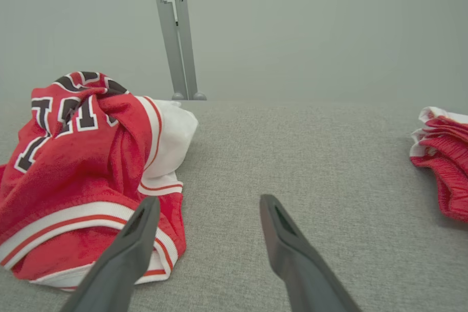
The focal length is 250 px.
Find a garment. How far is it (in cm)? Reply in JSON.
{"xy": [44, 207], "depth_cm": 17.4}
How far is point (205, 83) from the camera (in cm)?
73.7
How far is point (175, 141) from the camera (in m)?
0.237
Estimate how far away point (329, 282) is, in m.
0.069
